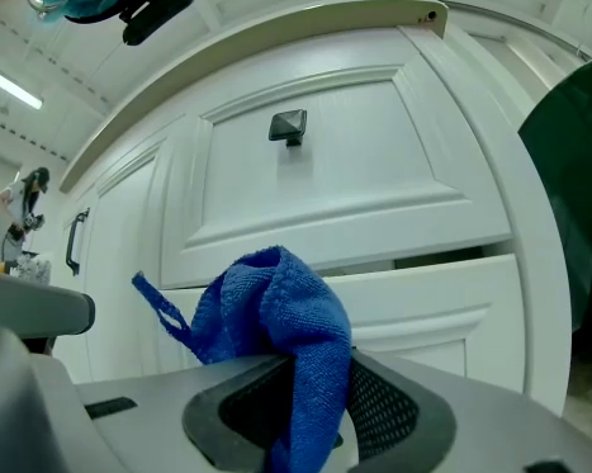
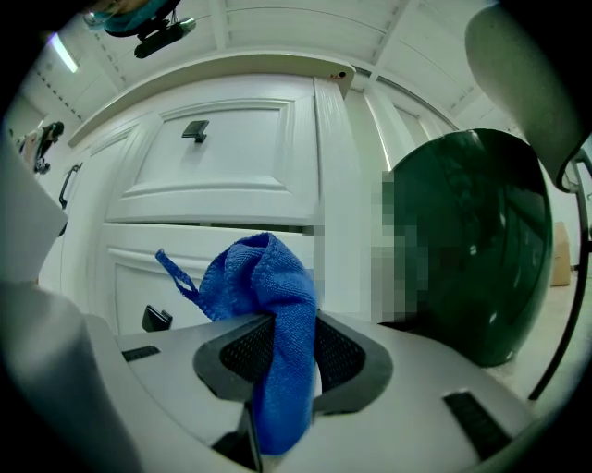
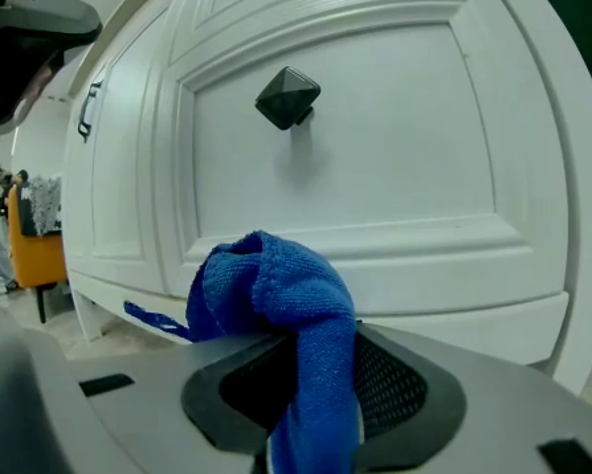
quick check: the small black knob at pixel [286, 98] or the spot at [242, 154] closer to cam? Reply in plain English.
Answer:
The small black knob at pixel [286, 98] is closest.
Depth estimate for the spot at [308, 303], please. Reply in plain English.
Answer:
The spot at [308, 303] sits about 8.7 cm away.
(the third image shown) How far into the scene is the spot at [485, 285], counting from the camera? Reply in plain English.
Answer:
It's roughly 7.2 cm from the lens.
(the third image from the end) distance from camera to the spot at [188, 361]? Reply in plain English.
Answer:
Depth: 12.8 cm.
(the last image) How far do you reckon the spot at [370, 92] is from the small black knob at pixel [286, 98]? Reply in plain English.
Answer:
About 4.5 cm.
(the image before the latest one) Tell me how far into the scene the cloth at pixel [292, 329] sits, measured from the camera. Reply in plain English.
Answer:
Somewhere near 8.1 cm.
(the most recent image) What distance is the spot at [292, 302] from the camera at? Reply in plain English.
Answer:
Maybe 8.7 cm.
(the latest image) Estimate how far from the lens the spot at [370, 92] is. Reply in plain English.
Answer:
That's 8.7 cm.
